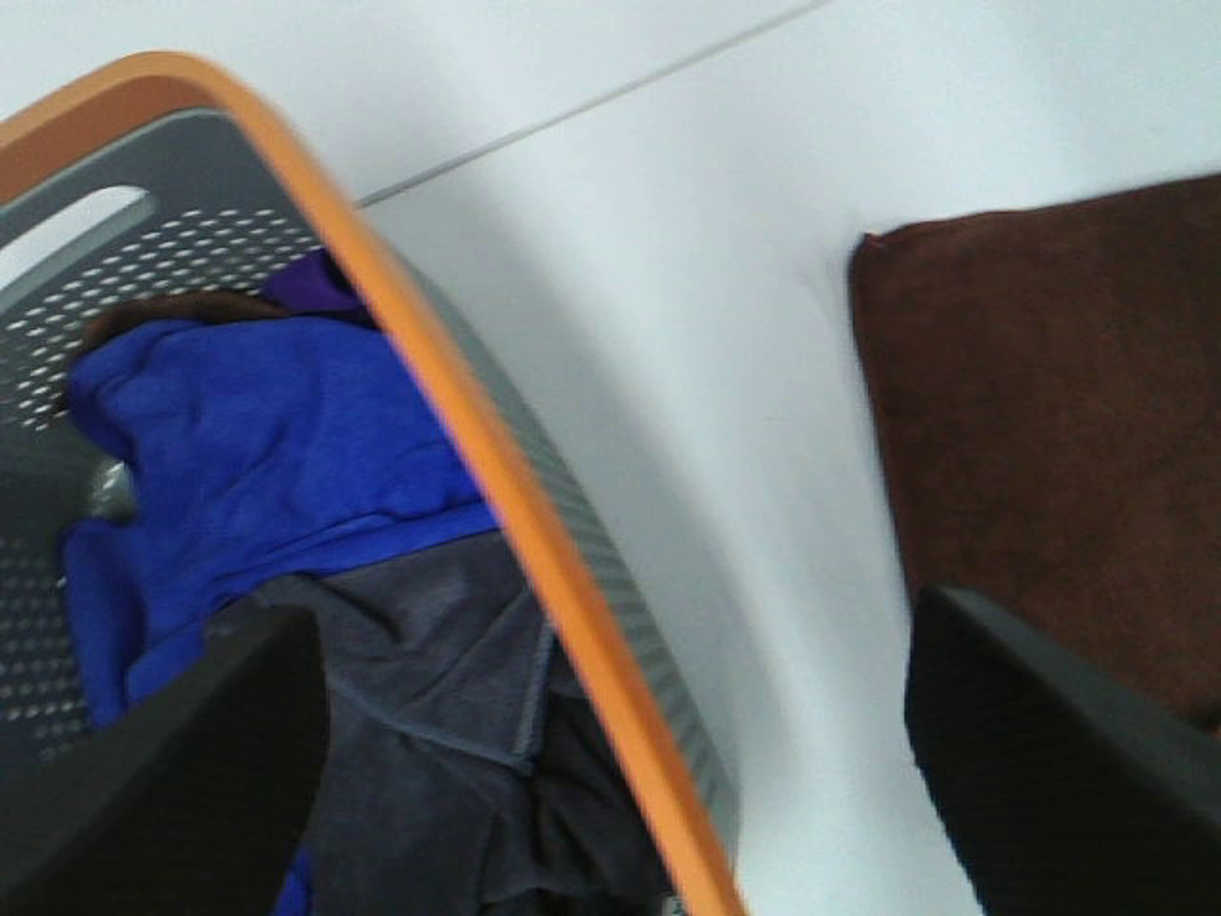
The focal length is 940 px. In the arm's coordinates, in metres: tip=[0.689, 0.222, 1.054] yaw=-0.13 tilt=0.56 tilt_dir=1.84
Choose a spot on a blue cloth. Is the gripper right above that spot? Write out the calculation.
Blue cloth: at (250, 439)
Spot straight below the gripper: (759, 590)
Gap right in the image ≈ -0.230 m
Gap up in the image ≈ 0.067 m
Image right, in the arm's axes = (cos(yaw), sin(yaw)) = (cos(-0.13), sin(-0.13)) = (0.992, -0.130)
Image up, in the arm's axes = (-sin(yaw), cos(yaw)) = (0.130, 0.992)
Move = gap right * image right + gap up * image up = -0.230 * (0.992, -0.130) + 0.067 * (0.130, 0.992) = (-0.219, 0.096) m
New position = tip + move = (0.689, 0.222) + (-0.219, 0.096) = (0.470, 0.318) m
Distance to move = sqrt((-0.219)^2 + 0.096^2) = 0.239 m
Lined up (within 0.02 m)? 0.239 >= 0.02, so no
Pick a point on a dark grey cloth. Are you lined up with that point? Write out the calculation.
Dark grey cloth: at (422, 726)
Spot straight below the gripper: (759, 590)
Gap right in the image ≈ -0.137 m
Gap up in the image ≈ -0.056 m
Image right, in the arm's axes = (cos(yaw), sin(yaw)) = (cos(-0.13), sin(-0.13)) = (0.992, -0.130)
Image up, in the arm's axes = (-sin(yaw), cos(yaw)) = (0.130, 0.992)
Move = gap right * image right + gap up * image up = -0.137 * (0.992, -0.130) + (-0.056) * (0.130, 0.992) = (-0.143, -0.038) m
New position = tip + move = (0.689, 0.222) + (-0.143, -0.038) = (0.546, 0.184) m
Distance to move = sqrt((-0.143)^2 + (-0.038)^2) = 0.148 m
Lined up (within 0.02 m)? 0.148 >= 0.02, so no
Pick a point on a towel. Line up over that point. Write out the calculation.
Towel: at (1069, 401)
Spot straight below the gripper: (759, 590)
Gap right in the image ≈ 0.136 m
Gap up in the image ≈ 0.085 m
Image right, in the arm's axes = (cos(yaw), sin(yaw)) = (cos(-0.13), sin(-0.13)) = (0.992, -0.130)
Image up, in the arm's axes = (-sin(yaw), cos(yaw)) = (0.130, 0.992)
Move = gap right * image right + gap up * image up = 0.136 * (0.992, -0.130) + 0.085 * (0.130, 0.992) = (0.146, 0.067) m
New position = tip + move = (0.689, 0.222) + (0.146, 0.067) = (0.835, 0.289) m
Distance to move = sqrt(0.146^2 + 0.067^2) = 0.161 m
Lined up already (within 0.02 m)? 0.161 >= 0.02, so no
